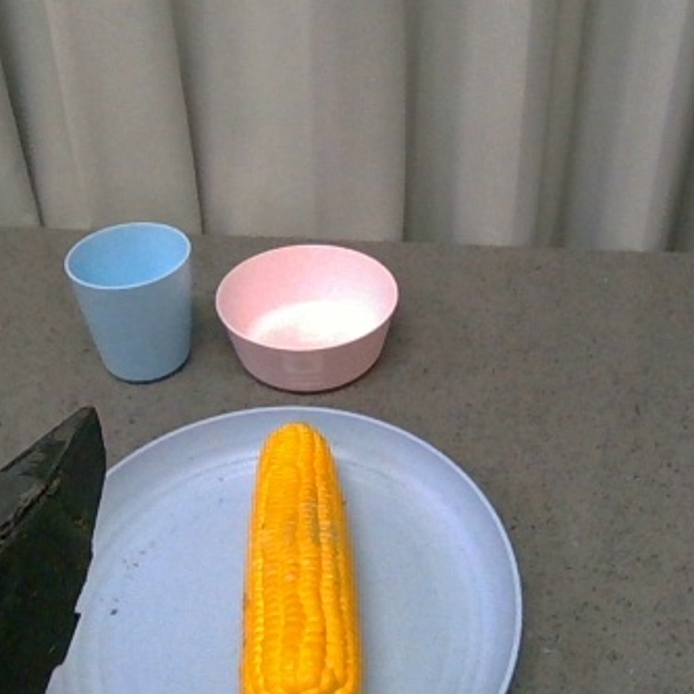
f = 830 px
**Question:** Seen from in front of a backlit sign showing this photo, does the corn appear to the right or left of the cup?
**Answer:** right

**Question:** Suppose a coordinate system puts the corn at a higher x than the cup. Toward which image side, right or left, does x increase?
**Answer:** right

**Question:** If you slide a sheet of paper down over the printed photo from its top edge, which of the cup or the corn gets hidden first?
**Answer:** the cup

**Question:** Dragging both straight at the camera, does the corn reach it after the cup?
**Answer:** no

